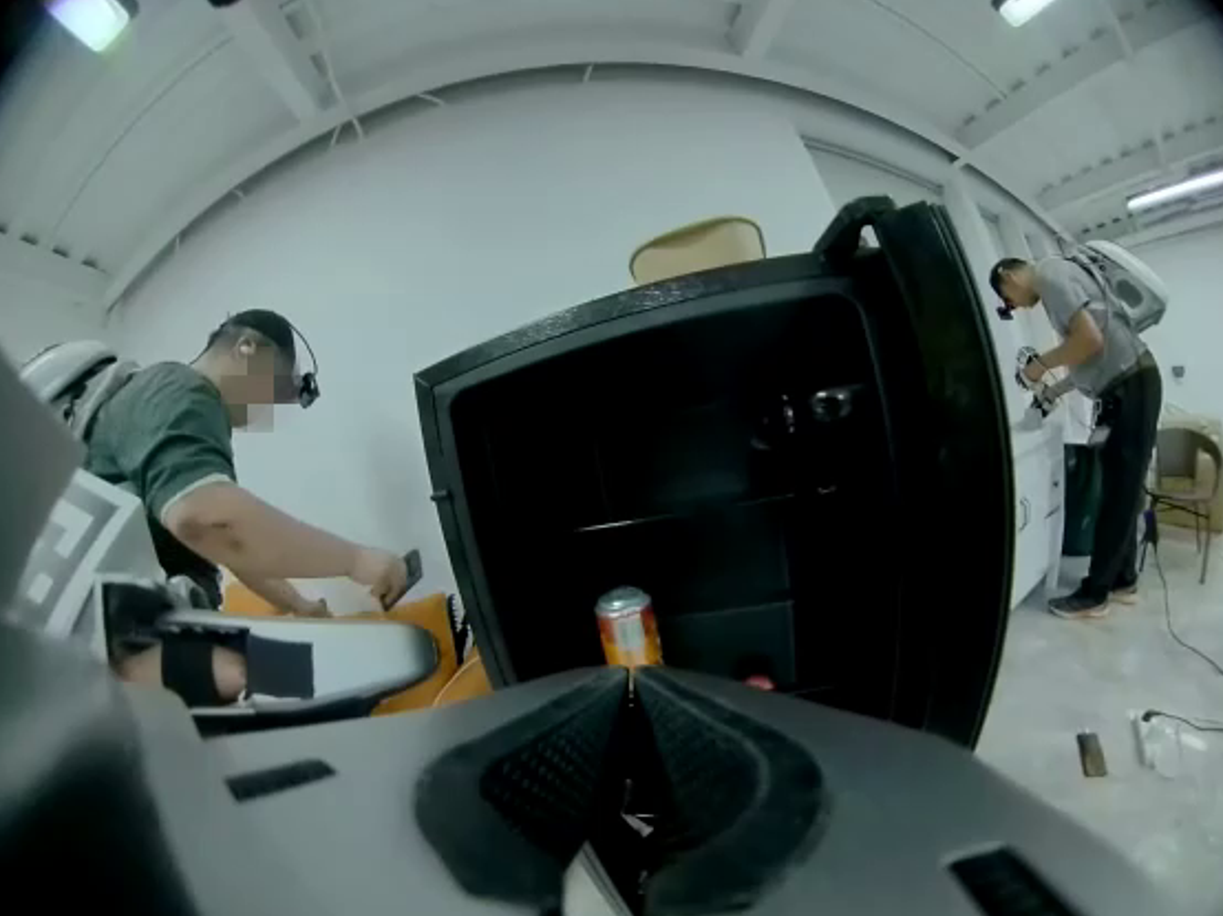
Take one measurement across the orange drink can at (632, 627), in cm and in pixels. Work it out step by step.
True size ≈ 5.8 cm
Edges: (601, 633), (655, 623)
Size in pixels = √((655 − 601)² + (633 − 623)²) = 55 px
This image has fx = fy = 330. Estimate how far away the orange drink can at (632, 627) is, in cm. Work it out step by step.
Distance from the camera = focal length × true size ÷ size in pixels = 330 × 5.8 ÷ 55 = 34.8 cm
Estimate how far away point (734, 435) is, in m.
0.488
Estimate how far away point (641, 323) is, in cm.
20.6
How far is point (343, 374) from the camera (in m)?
0.870
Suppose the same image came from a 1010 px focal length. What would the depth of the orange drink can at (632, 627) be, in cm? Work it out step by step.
Distance from the camera = focal length × true size ÷ size in pixels = 1010 × 5.8 ÷ 55 = 106.5 cm
